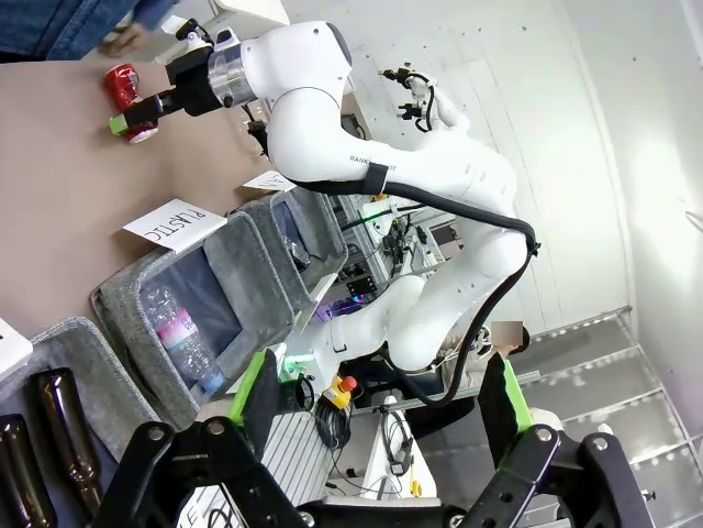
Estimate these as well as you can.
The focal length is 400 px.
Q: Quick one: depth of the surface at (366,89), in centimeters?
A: Around 343 cm.
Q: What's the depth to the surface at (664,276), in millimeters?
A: Roughly 2623 mm.
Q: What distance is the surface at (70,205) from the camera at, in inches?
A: Roughly 17 in.
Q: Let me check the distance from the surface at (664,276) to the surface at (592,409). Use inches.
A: ~50 in
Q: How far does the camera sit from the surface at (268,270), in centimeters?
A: It's roughly 66 cm from the lens.
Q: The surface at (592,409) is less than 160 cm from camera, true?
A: No
